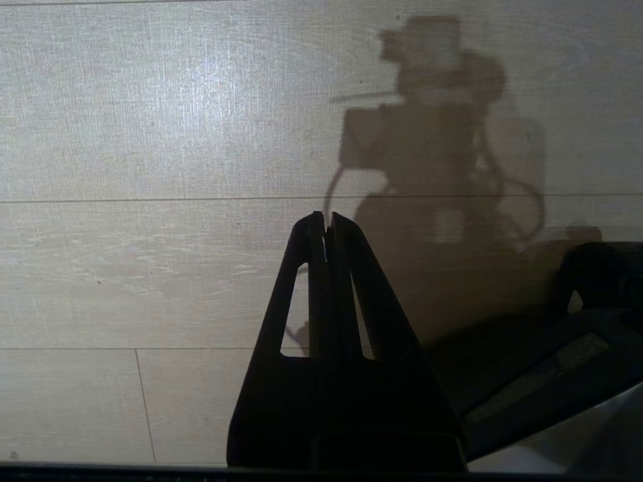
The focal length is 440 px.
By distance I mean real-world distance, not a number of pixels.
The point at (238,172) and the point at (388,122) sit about 16.6 centimeters from each other.
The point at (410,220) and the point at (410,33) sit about 19.2 centimeters from each other.
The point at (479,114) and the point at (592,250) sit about 19.5 centimeters from each other.
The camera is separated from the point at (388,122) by 45.9 centimeters.
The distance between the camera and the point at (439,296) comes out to 53.5 centimeters.
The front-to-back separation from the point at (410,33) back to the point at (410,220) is 6.8 centimeters.
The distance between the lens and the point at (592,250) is 49.3 centimeters.
